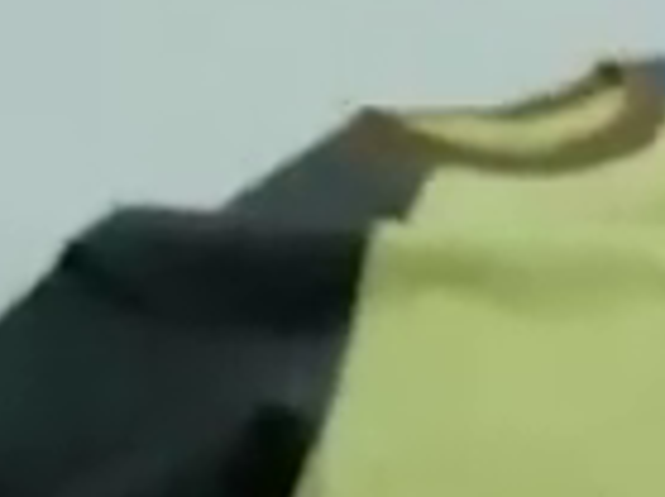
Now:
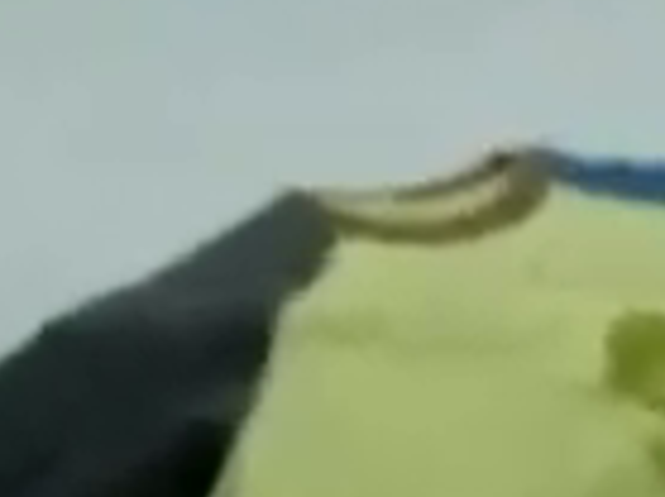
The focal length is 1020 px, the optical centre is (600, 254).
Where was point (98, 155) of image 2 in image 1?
[149, 61]
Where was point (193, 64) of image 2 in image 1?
out of view
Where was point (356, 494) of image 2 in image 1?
out of view
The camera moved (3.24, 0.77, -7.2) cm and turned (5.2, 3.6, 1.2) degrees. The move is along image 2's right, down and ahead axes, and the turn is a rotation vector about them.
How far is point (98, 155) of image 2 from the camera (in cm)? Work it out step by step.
Match in image 1: (149, 61)
Lens distortion: too large to triangulate
Depth by eye ~ 49.1 cm
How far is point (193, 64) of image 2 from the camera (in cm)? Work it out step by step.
Match in image 1: out of view, so can't triangulate
Depth by eye ~ 63.1 cm
